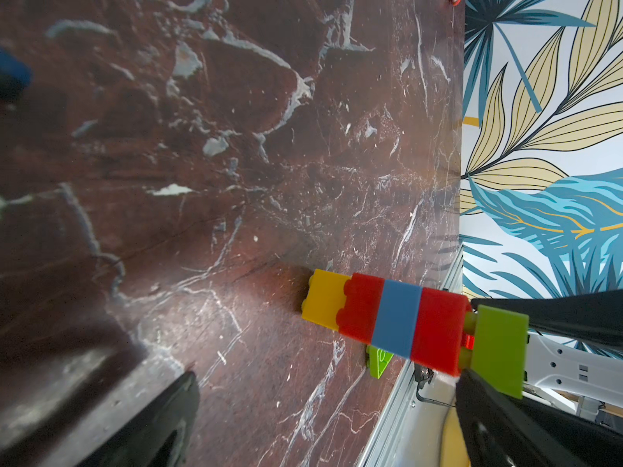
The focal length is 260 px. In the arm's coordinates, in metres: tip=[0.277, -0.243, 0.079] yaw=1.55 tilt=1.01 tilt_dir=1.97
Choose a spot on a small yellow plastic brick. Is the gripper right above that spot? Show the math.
Small yellow plastic brick: at (324, 302)
Spot straight below the gripper: (222, 332)
Error right in the image ~ 0.057 m
Error up in the image ~ 0.002 m
Image right, in the arm's axes = (cos(yaw), sin(yaw)) = (cos(1.55), sin(1.55)) = (0.021, 1.000)
Image up, in the arm's axes = (-sin(yaw), cos(yaw)) = (-1.000, 0.021)
Move = error right * image right + error up * image up = 0.057 * (0.021, 1.000) + 0.002 * (-1.000, 0.021) = (-0.001, 0.057) m
Target = tip + move = (0.277, -0.243) + (-0.001, 0.057) = (0.276, -0.186) m
Distance to move = sqrt((-0.001)**2 + 0.057**2) = 0.057 m
Lined up (within 0.02 m)? 0.057 >= 0.02, so no
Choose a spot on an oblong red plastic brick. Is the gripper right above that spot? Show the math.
Oblong red plastic brick: at (363, 287)
Spot straight below the gripper: (222, 332)
Error right in the image ~ 0.058 m
Error up in the image ~ 0.015 m
Image right, in the arm's axes = (cos(yaw), sin(yaw)) = (cos(1.55), sin(1.55)) = (0.021, 1.000)
Image up, in the arm's axes = (-sin(yaw), cos(yaw)) = (-1.000, 0.021)
Move = error right * image right + error up * image up = 0.058 * (0.021, 1.000) + 0.015 * (-1.000, 0.021) = (-0.014, 0.058) m
Target = tip + move = (0.277, -0.243) + (-0.014, 0.058) = (0.263, -0.185) m
Distance to move = sqrt((-0.014)**2 + 0.058**2) = 0.060 m
Lined up (within 0.02 m)? 0.060 >= 0.02, so no
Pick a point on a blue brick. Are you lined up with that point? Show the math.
Blue brick: at (394, 323)
Spot straight below the gripper: (222, 332)
Error right in the image ~ 0.049 m
Error up in the image ~ 0.004 m
Image right, in the arm's axes = (cos(yaw), sin(yaw)) = (cos(1.55), sin(1.55)) = (0.021, 1.000)
Image up, in the arm's axes = (-sin(yaw), cos(yaw)) = (-1.000, 0.021)
Move = error right * image right + error up * image up = 0.049 * (0.021, 1.000) + 0.004 * (-1.000, 0.021) = (-0.003, 0.049) m
Target = tip + move = (0.277, -0.243) + (-0.003, 0.049) = (0.274, -0.194) m
Distance to move = sqrt((-0.003)**2 + 0.049**2) = 0.049 m
Lined up (within 0.02 m)? 0.049 >= 0.02, so no
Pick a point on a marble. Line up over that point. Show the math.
Marble: at (223, 146)
Spot straight below the gripper: (222, 332)
Error right in the image ~ 0.004 m
Error up in the image ~ 0.085 m
Image right, in the arm's axes = (cos(yaw), sin(yaw)) = (cos(1.55), sin(1.55)) = (0.021, 1.000)
Image up, in the arm's axes = (-sin(yaw), cos(yaw)) = (-1.000, 0.021)
Move = error right * image right + error up * image up = 0.004 * (0.021, 1.000) + 0.085 * (-1.000, 0.021) = (-0.085, 0.006) m
Target = tip + move = (0.277, -0.243) + (-0.085, 0.006) = (0.192, -0.237) m
Distance to move = sqrt((-0.085)**2 + 0.006**2) = 0.085 m
Lined up before moving (within 0.02 m)? 0.085 >= 0.02, so no
